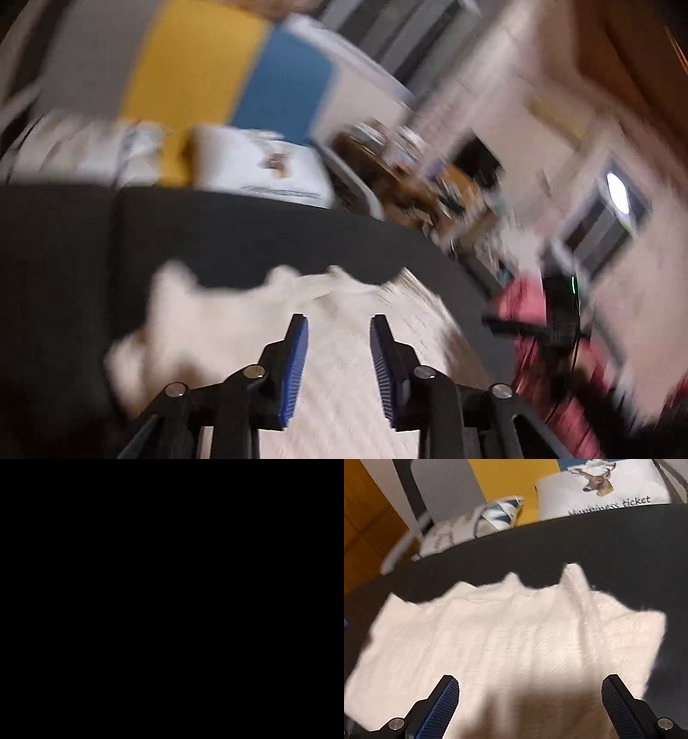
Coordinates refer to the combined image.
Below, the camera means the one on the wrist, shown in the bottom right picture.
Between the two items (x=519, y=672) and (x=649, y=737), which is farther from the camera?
(x=519, y=672)

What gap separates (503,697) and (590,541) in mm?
242

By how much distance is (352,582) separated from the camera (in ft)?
3.852

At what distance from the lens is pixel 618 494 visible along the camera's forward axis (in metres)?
0.585

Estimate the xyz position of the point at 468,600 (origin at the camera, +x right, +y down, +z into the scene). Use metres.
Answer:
(-0.067, 0.001, 0.312)

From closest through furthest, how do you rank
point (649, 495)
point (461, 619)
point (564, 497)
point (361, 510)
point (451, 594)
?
point (461, 619) < point (451, 594) < point (649, 495) < point (564, 497) < point (361, 510)

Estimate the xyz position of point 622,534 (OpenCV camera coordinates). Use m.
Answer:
(0.149, -0.095, 0.286)

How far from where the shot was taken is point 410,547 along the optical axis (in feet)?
3.456

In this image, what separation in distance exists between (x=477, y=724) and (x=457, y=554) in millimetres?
397

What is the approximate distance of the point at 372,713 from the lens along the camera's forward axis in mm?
243

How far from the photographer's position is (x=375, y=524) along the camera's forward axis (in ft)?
4.457

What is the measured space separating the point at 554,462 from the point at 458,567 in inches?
26.56

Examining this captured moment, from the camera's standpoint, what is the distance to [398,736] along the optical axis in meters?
0.063

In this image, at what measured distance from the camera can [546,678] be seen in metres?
0.175

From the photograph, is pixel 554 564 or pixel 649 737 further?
pixel 554 564

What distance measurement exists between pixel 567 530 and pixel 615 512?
0.288 ft

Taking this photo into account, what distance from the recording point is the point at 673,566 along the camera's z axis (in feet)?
0.700
